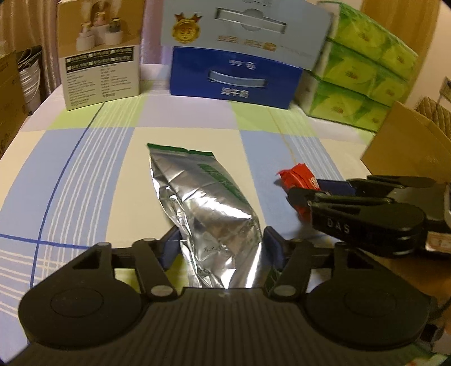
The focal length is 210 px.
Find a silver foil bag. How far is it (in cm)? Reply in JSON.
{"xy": [223, 249], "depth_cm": 12.7}
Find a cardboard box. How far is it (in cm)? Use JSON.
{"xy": [99, 36], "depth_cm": 20.6}
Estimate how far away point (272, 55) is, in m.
0.30
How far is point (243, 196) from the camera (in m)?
0.15
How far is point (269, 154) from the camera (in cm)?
27.1
